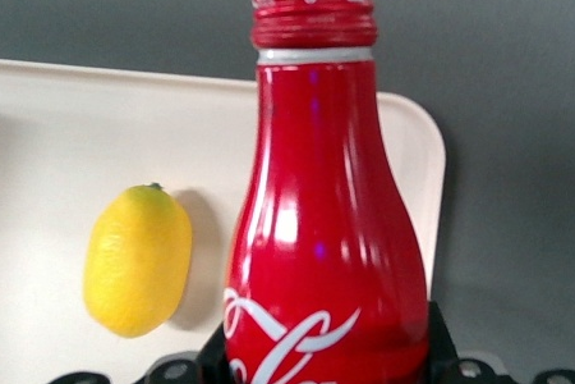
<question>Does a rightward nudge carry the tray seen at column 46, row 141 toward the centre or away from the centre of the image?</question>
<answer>toward the centre</answer>
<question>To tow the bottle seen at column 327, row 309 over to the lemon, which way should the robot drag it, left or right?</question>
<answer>left</answer>
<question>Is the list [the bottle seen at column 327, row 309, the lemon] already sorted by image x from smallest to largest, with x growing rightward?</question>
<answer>no</answer>
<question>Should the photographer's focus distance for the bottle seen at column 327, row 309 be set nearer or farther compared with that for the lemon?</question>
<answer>nearer</answer>
